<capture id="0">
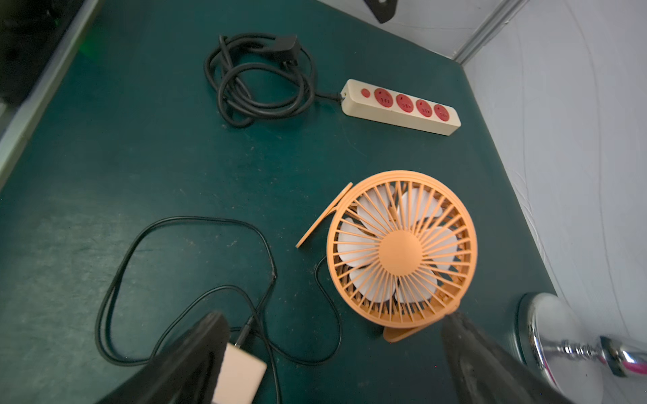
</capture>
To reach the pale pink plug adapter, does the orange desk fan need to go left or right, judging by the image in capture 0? left
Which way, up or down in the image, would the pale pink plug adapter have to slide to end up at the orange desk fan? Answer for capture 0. up
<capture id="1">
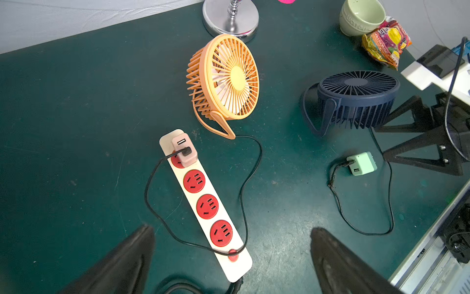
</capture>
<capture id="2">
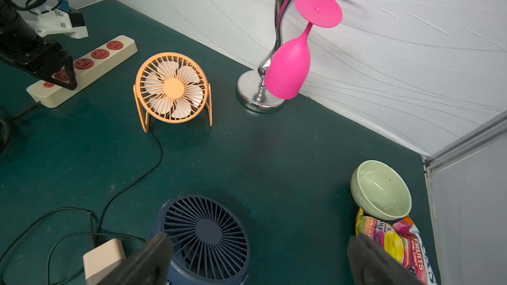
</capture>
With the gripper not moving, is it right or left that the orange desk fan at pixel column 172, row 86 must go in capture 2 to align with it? right
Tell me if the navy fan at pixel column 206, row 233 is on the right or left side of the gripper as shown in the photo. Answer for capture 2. left
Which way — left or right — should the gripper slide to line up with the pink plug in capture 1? left
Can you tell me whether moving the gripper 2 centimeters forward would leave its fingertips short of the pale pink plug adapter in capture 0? yes
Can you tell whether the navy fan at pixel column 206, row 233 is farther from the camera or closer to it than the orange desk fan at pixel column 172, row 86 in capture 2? closer
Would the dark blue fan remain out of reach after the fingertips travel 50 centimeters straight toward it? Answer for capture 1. no
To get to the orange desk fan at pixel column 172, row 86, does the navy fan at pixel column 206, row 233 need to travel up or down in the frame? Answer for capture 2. up
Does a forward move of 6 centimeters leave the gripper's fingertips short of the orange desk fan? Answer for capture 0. yes
